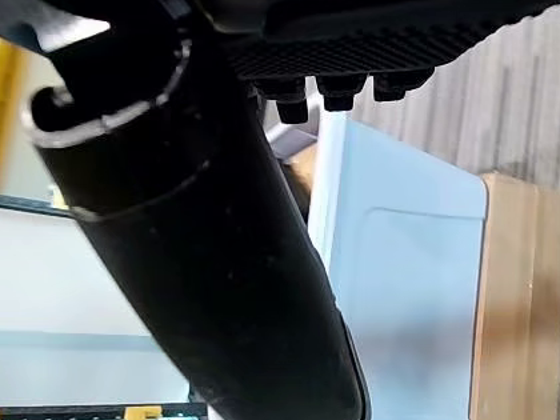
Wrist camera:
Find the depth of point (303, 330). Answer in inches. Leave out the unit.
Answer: 3.0
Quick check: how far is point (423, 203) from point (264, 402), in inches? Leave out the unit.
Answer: 20.4
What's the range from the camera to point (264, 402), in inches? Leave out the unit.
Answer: 3.2
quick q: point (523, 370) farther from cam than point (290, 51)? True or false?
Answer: True
